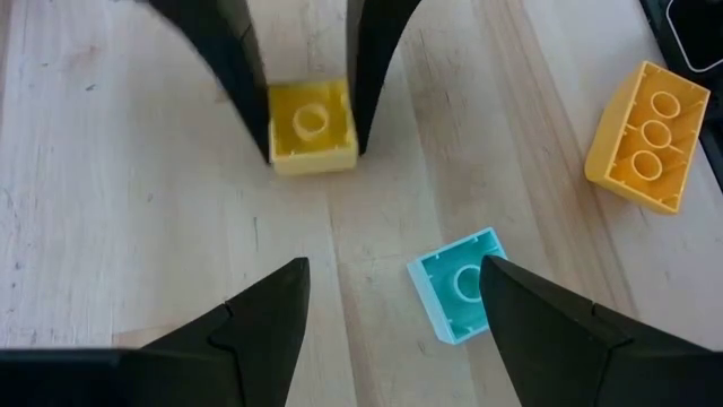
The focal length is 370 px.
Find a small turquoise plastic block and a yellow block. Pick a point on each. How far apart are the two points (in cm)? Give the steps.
Small turquoise plastic block: pixel (445, 270), depth ≈ 13.2 cm
Yellow block: pixel (649, 129), depth ≈ 15.7 cm
Offset across the image ≈ 11.0 cm
Depth offset = 15.7 - 13.2 = 2.5 cm
Total distance = √(offset across the image² + depth offset²) = √(11.0² + 2.5²) = 11.3 cm
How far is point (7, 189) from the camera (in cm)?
14.6
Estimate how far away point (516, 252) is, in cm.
15.8
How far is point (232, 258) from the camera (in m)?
0.147
